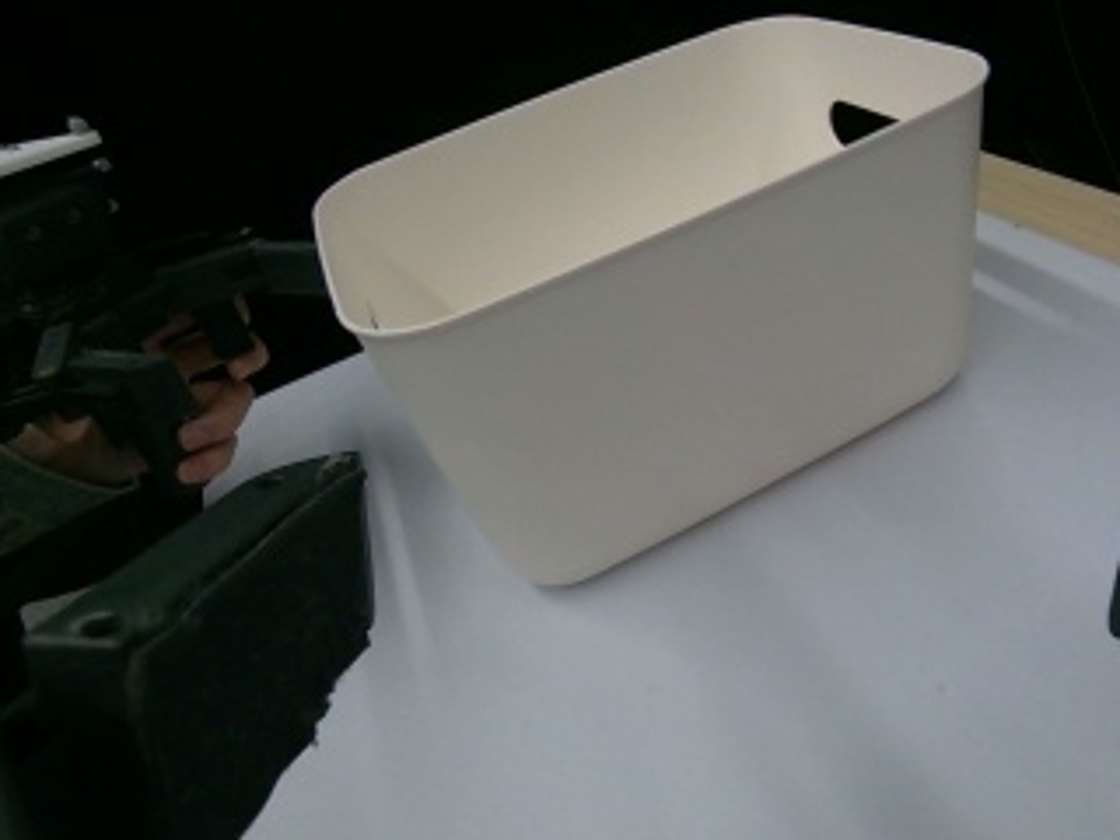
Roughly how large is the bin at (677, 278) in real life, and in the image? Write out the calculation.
Actual size ≈ 22.5 cm
Opposite edges: (408, 407), (978, 122)
Size in the image = √((978 − 408)² + (407 − 122)²) = 637 px
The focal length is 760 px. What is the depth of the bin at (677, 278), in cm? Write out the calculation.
Depth = focal length × actual size / size in the image = 760 × 22.5 / 637 = 26.8 cm
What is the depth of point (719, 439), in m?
0.30
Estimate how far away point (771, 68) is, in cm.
41.8
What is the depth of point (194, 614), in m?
0.06
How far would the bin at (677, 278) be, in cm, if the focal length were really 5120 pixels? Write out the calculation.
Depth = focal length × actual size / size in the image = 5120 × 22.5 / 637 = 180.8 cm
